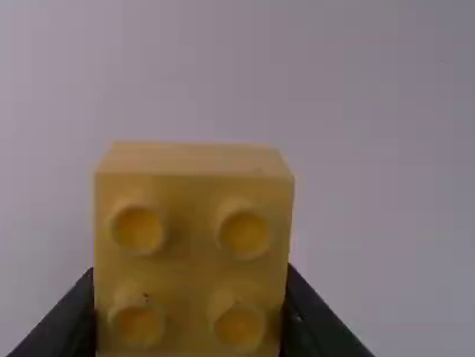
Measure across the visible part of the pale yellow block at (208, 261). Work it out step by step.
Actual size ≈ 3.1 cm
Endpoints: (95, 258), (286, 264)
Size in pixels = sqrt((286 - 95)^2 + (264 - 258)^2) = 191 px
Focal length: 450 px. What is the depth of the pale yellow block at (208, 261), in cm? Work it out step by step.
Depth = focal length * actual size / size in pixels = 450 * 3.1 / 191 = 7.3 cm
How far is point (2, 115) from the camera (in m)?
0.25
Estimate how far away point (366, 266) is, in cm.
22.7
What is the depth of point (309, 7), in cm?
26.0
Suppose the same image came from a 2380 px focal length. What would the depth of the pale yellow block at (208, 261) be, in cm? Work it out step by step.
Depth = focal length * actual size / size in pixels = 2380 * 3.1 / 191 = 38.6 cm
